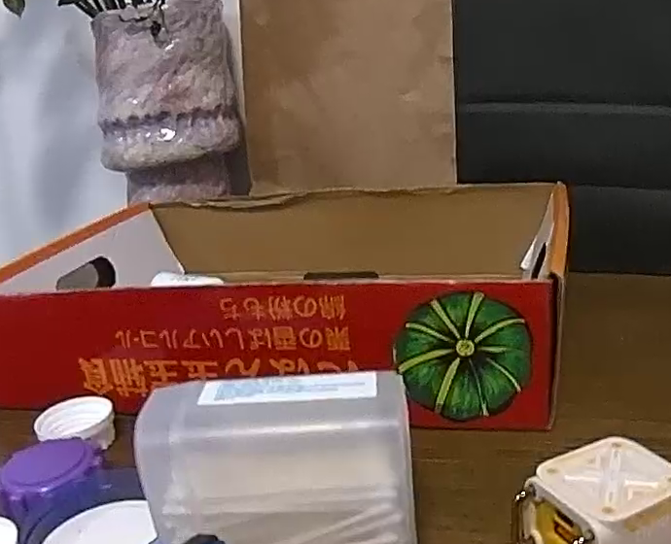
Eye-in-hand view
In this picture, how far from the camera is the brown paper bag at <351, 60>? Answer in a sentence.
The brown paper bag at <351, 60> sits about 60.0 centimetres away.
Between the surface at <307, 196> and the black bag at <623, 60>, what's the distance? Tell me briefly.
Around 25.3 centimetres, point to point.
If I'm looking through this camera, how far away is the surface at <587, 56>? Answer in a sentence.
I'd estimate 48.8 centimetres.
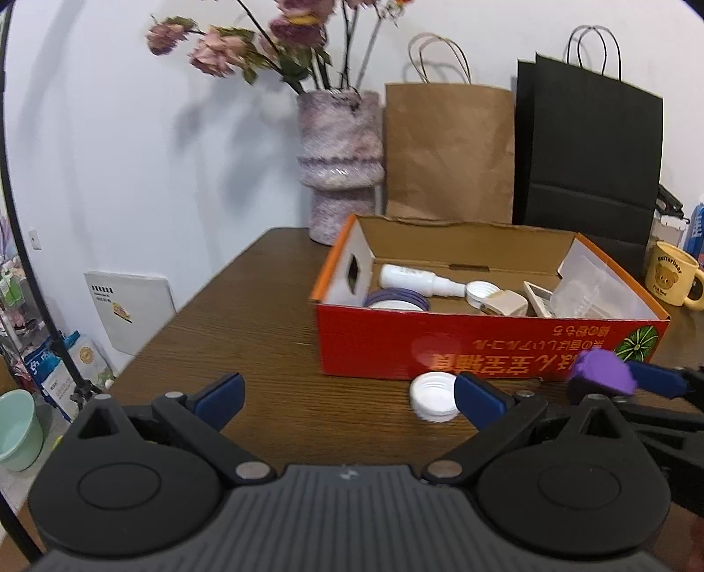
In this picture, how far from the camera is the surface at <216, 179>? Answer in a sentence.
The surface at <216, 179> sits about 61.9 centimetres away.
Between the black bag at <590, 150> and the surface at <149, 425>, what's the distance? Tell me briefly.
Around 56.0 centimetres, point to point.
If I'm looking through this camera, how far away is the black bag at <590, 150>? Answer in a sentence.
I'd estimate 35.6 centimetres.
